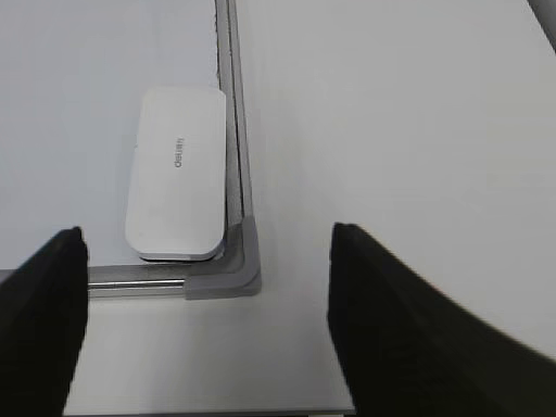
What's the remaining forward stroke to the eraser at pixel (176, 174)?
0.217 metres
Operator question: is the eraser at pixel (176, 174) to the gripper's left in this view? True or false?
true
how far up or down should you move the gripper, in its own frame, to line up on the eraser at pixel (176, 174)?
down 0.088 metres
